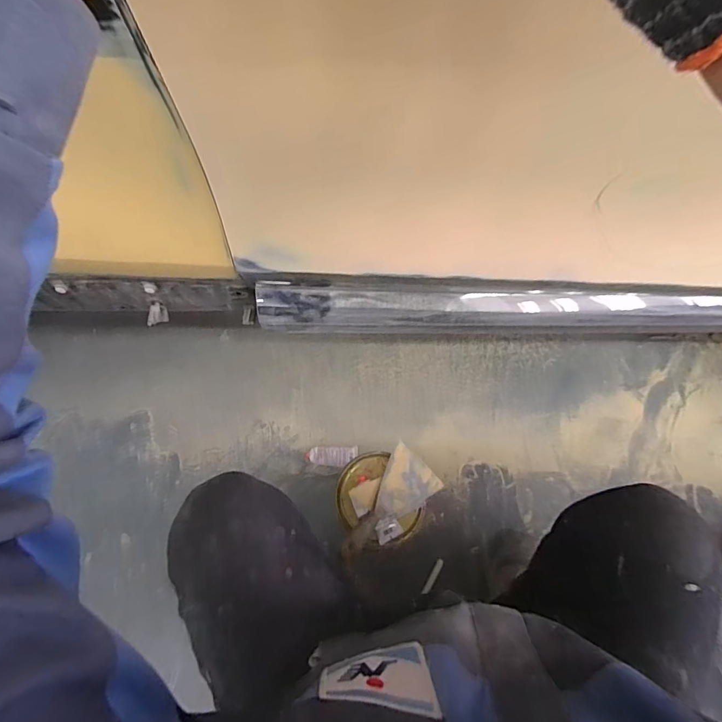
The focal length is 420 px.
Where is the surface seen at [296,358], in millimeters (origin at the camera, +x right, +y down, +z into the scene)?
(-161, -11, 1019)

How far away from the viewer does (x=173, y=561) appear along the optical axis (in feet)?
1.54

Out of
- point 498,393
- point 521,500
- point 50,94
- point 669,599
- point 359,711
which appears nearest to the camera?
point 50,94

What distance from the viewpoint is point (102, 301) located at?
0.61m

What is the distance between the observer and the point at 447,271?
18.56 inches

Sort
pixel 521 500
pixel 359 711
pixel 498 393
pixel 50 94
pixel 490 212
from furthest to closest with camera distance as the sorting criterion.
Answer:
pixel 498 393 > pixel 521 500 > pixel 490 212 > pixel 359 711 > pixel 50 94

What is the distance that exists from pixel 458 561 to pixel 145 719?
0.73 m

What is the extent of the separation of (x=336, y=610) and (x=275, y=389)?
56.7 centimetres

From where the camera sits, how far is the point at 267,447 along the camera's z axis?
93.0cm

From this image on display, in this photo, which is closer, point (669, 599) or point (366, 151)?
point (366, 151)

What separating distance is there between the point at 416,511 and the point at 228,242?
1.862 ft

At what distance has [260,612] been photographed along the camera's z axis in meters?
0.44

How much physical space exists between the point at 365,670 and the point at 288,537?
0.26 m

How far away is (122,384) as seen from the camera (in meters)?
0.98

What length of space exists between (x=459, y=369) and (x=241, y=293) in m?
0.60

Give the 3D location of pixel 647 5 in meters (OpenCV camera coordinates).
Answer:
(0.101, -0.126, 0.144)

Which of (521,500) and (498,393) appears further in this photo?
(498,393)

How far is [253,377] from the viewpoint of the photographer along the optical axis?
3.272 feet

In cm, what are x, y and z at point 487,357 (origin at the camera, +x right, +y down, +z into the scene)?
(30.4, -1.3, 102.6)

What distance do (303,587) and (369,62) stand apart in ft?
1.65

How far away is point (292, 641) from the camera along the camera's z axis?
44.9cm

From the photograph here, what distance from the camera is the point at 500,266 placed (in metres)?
0.47
